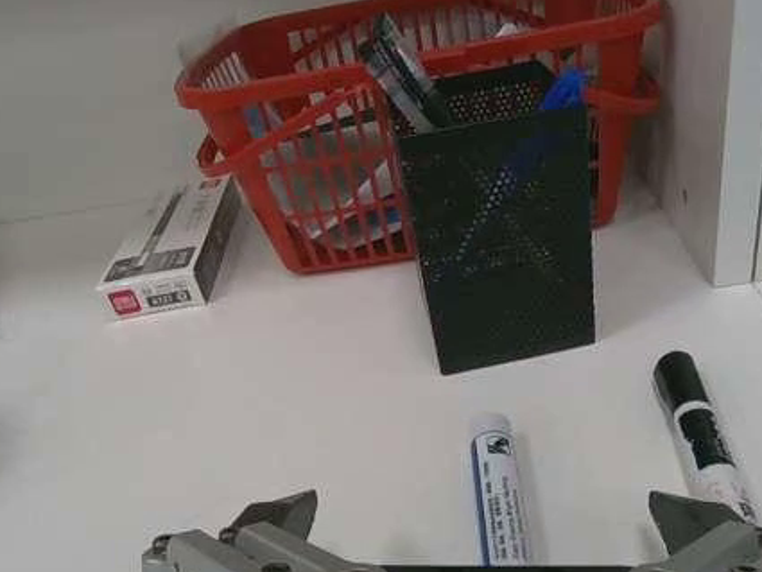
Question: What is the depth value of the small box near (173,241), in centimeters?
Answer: Close to 42.5 cm.

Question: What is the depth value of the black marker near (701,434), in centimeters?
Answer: Close to 24.6 cm.

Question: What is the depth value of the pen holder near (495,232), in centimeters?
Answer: Close to 27.8 cm.

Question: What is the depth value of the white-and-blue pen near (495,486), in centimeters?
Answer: Close to 23.8 cm.

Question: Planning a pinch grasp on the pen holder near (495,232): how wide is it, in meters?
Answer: Probably around 0.071 m.

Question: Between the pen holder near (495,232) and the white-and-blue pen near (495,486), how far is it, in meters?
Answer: About 0.101 m apart.

